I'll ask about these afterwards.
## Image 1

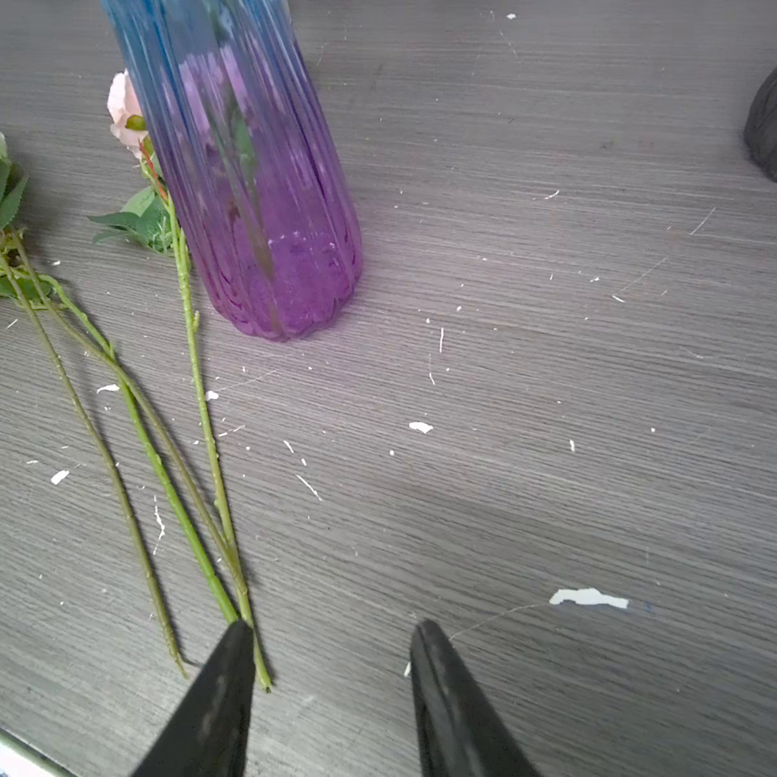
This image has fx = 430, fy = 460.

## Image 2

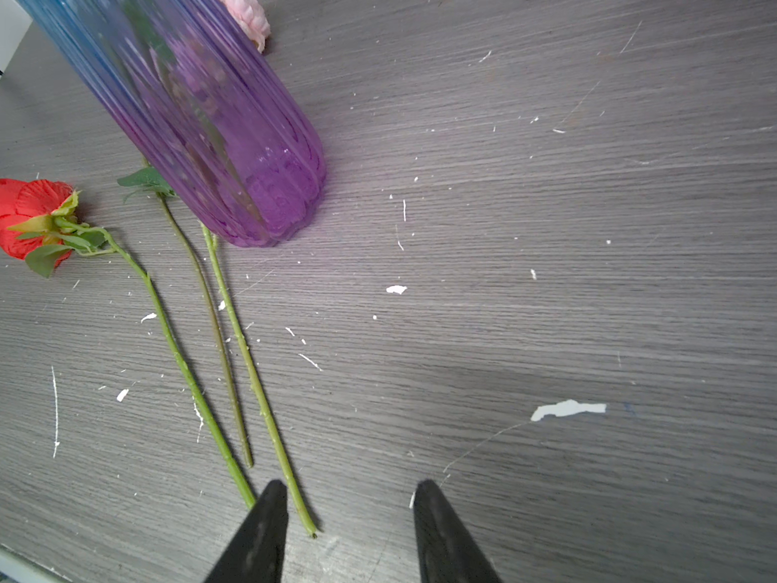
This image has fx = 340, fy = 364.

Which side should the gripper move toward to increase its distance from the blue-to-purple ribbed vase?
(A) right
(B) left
A
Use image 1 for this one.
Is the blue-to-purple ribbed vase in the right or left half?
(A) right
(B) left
B
